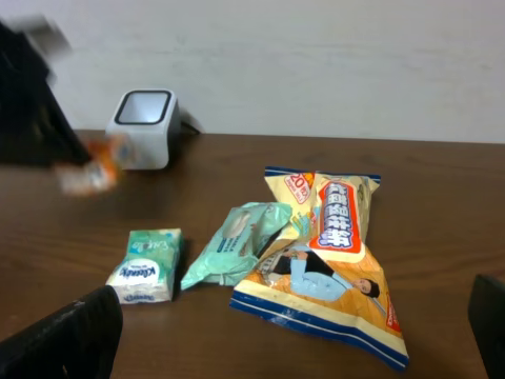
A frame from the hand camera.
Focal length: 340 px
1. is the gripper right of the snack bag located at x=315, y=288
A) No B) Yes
A)
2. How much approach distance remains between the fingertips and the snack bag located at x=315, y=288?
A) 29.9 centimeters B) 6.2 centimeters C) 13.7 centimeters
C)
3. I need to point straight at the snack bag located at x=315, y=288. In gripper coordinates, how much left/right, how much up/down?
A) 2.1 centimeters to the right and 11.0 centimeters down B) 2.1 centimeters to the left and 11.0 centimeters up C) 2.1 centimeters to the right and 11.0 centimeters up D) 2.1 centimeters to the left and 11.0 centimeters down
A)
